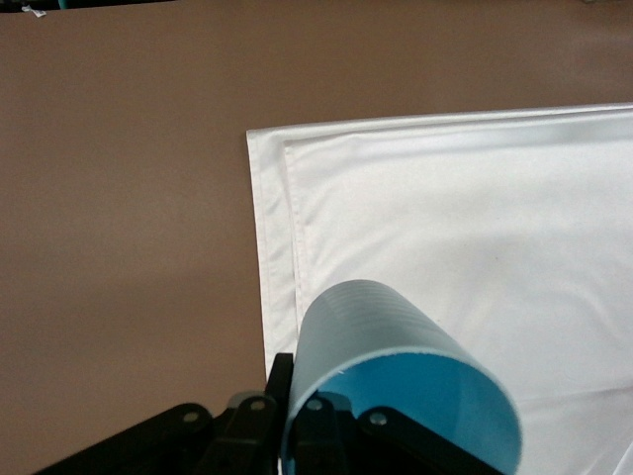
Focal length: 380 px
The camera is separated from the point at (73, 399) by 461 mm.
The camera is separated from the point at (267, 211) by 448 mm.
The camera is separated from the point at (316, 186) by 445 mm.
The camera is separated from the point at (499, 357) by 469 mm.
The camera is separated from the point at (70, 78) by 434 mm.
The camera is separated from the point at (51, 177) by 441 mm.
